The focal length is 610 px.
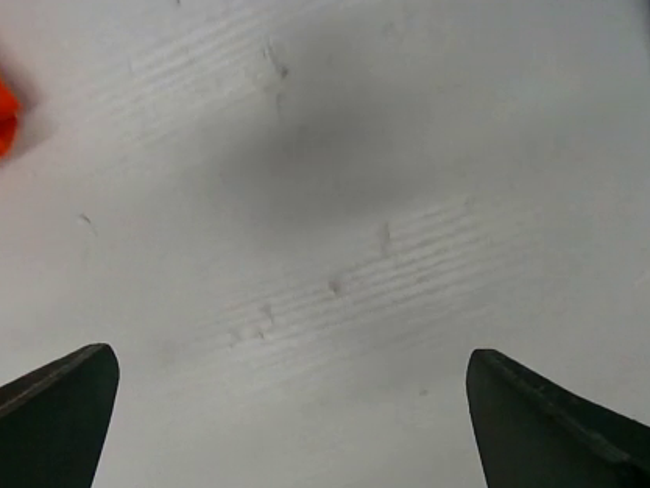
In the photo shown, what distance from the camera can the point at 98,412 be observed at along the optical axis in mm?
136

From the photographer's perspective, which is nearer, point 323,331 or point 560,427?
point 560,427

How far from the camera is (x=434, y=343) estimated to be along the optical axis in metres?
0.258

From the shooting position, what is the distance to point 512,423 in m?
0.114

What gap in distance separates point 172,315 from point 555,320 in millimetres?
161

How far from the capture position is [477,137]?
23.5cm

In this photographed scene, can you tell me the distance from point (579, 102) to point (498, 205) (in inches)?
1.86

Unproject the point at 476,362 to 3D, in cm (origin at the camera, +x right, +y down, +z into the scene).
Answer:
(3.5, 2.8, 14.1)

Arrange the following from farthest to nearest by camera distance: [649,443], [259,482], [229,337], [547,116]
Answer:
[259,482] → [229,337] → [547,116] → [649,443]

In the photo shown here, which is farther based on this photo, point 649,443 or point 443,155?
point 443,155

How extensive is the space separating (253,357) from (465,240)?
10.1 centimetres

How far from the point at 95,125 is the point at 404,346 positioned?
15.1 centimetres

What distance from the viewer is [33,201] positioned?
0.779 ft

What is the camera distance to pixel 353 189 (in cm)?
23.9

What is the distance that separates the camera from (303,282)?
249 millimetres

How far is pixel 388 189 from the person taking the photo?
23.9 centimetres

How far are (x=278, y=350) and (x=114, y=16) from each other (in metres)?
0.142

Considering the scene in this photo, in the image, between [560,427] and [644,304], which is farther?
[644,304]

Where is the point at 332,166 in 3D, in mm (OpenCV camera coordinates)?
(3, -29, 236)

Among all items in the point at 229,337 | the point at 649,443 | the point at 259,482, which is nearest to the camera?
the point at 649,443

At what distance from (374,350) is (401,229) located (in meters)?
0.053

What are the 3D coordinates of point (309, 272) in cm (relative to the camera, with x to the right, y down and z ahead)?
(-0.6, 1.2, 24.8)

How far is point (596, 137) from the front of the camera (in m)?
0.236
